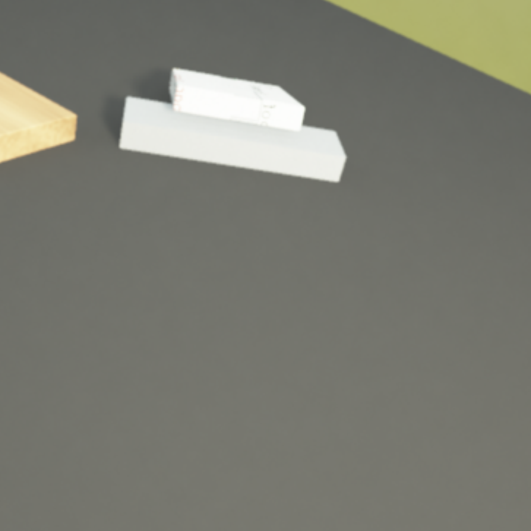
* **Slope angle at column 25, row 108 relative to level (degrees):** 0
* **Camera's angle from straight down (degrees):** 57
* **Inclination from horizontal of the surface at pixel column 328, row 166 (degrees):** 90
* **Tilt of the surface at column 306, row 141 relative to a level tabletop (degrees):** 0
